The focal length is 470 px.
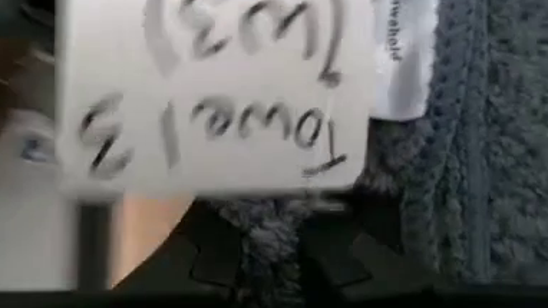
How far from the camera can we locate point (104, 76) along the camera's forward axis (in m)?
0.065

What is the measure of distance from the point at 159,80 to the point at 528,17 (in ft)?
0.308

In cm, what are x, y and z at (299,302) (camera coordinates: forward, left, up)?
(7.7, -0.4, -2.4)

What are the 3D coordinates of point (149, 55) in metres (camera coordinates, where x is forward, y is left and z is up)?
(0.067, 0.018, 0.015)

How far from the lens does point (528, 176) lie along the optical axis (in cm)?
11.8

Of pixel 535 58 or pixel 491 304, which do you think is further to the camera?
pixel 535 58

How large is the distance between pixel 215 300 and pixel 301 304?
4.3cm

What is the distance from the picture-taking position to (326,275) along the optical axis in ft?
0.212

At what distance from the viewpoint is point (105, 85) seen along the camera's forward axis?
66 millimetres

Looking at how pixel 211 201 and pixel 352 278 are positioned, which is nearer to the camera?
pixel 352 278

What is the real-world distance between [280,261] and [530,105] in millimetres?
76

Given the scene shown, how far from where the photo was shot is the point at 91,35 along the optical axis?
64 mm

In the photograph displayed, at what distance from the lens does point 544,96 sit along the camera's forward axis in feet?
0.386

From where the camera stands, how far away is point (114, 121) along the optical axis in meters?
0.067

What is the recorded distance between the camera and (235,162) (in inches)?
2.90

